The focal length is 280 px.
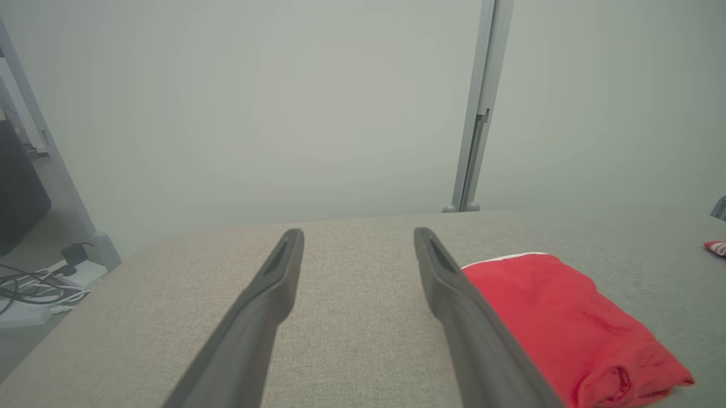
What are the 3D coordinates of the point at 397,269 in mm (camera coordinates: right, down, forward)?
(43, 89, 345)

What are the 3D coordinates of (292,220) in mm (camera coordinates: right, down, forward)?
(-184, 60, 734)

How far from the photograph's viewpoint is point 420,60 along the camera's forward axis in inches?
23.93

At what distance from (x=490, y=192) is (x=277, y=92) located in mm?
618

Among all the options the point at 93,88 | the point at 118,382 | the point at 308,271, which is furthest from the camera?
the point at 93,88

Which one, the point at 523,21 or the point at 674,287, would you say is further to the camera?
the point at 523,21

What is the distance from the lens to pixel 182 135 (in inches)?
23.59

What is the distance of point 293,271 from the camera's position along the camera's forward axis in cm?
8.7

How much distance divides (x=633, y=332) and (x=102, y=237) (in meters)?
0.984

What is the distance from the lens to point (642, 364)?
0.189m

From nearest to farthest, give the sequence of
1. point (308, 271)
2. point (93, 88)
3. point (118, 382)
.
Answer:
1. point (118, 382)
2. point (308, 271)
3. point (93, 88)

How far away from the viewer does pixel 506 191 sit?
31.23 inches

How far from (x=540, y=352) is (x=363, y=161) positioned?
0.550 meters

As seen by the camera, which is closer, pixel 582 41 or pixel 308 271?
pixel 308 271

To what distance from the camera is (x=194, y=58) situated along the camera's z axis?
532 millimetres

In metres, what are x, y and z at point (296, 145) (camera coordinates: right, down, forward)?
(-0.153, -0.121, 0.653)

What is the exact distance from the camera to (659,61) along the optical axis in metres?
0.646

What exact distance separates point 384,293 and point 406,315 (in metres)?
0.036

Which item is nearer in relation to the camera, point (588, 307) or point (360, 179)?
point (588, 307)

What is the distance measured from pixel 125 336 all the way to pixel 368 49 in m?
0.604

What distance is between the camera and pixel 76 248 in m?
0.865

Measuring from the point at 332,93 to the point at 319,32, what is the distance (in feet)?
0.398

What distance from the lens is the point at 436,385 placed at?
21.9 centimetres
